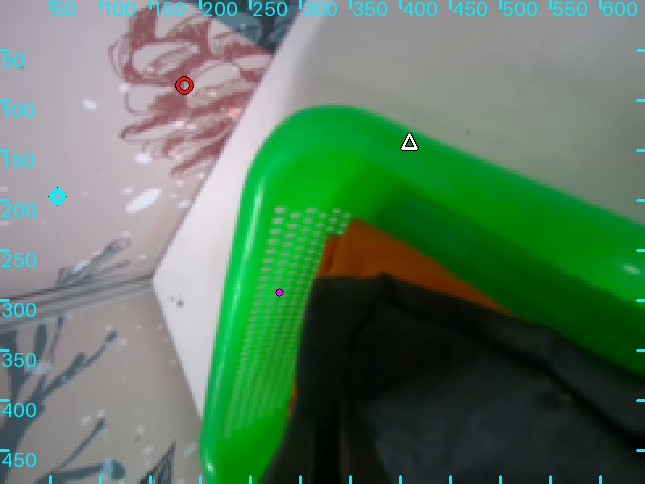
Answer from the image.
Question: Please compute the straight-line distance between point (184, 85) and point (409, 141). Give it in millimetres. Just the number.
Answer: 282

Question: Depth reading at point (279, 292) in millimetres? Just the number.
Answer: 205

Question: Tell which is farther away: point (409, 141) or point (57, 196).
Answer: point (57, 196)

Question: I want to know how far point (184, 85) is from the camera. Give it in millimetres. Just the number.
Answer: 285

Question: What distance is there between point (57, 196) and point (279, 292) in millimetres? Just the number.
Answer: 333

